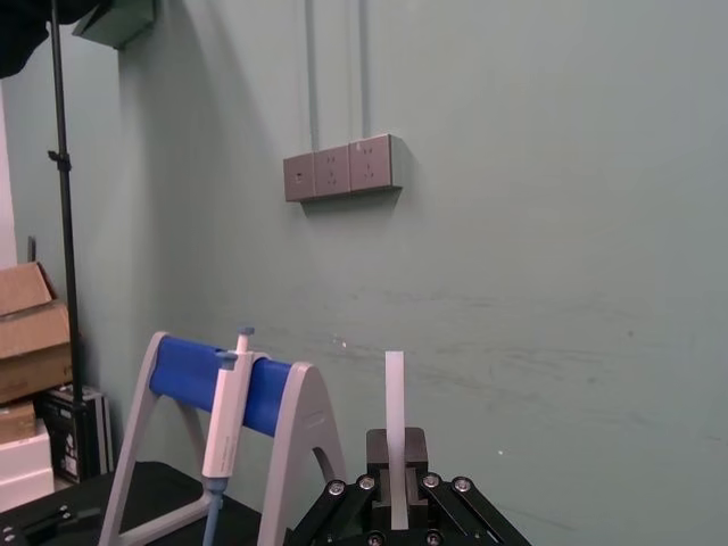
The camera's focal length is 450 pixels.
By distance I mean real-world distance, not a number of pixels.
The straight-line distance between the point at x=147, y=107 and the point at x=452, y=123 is 1008 mm.
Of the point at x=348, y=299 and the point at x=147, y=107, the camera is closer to the point at x=348, y=299.
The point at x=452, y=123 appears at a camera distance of 710 mm.
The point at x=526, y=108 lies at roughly 638 mm from the camera.
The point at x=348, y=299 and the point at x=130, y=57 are 1090 mm apart.
